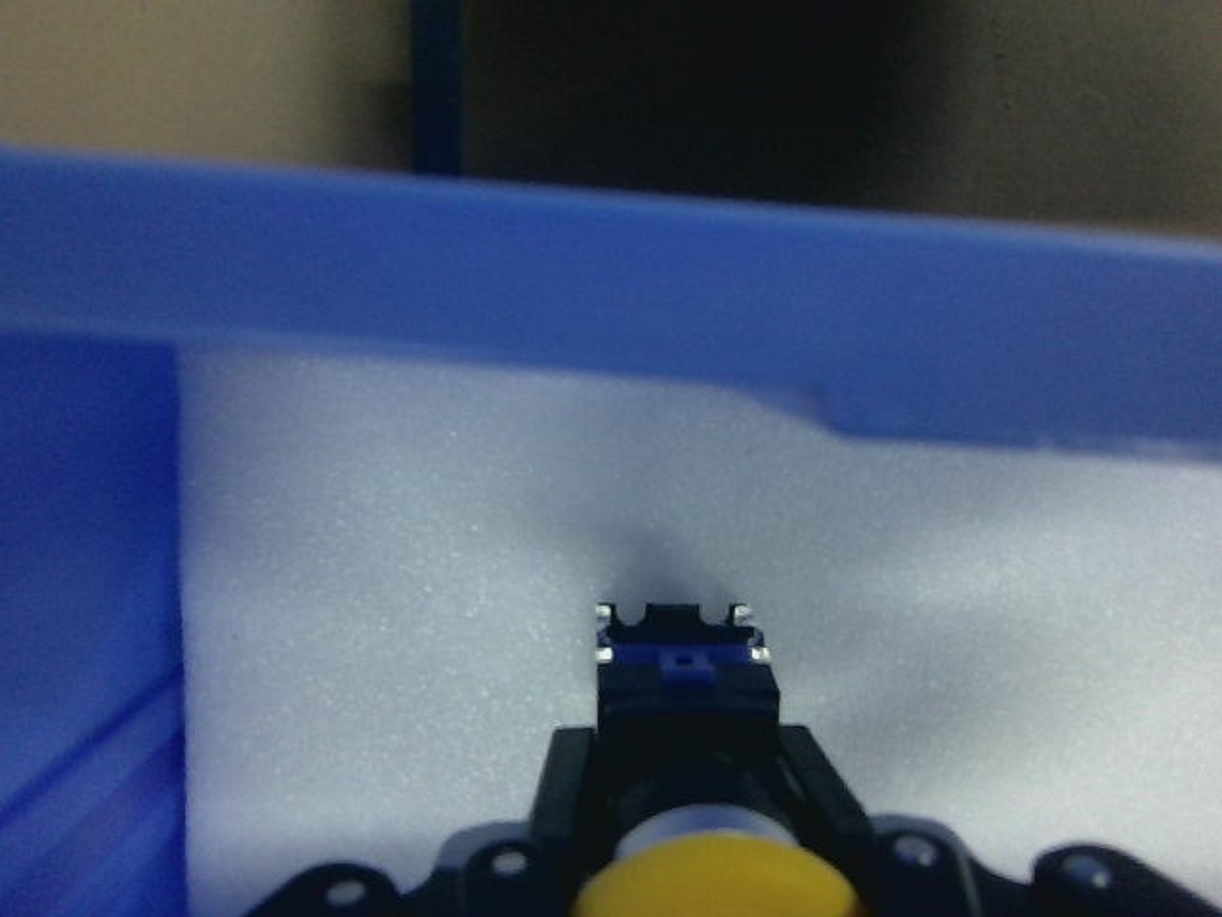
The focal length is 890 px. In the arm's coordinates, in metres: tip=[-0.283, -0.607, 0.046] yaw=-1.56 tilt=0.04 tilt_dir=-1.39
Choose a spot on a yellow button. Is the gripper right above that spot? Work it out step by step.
Yellow button: at (715, 883)
Spot straight below the gripper: (669, 733)
Error right in the image ≈ -0.002 m
Error up in the image ≈ 0.013 m (as if seen from straight overhead; perspective puts the point's pixel below the landing spot)
Image right, in the arm's axes = (cos(yaw), sin(yaw)) = (cos(-1.56), sin(-1.56)) = (0.011, -1.000)
Image up, in the arm's axes = (-sin(yaw), cos(yaw)) = (1.000, 0.011)
Move = error right × image right + error up × image up = -0.002 × (0.011, -1.000) + 0.013 × (1.000, 0.011) = (0.013, 0.002) m
New position = tip + move = (-0.283, -0.607) + (0.013, 0.002) = (-0.270, -0.605) m
Distance to move = √(0.013² + 0.002²) = 0.013 m
Lined up (within 0.02 m)? 0.013 < 0.02, so yes
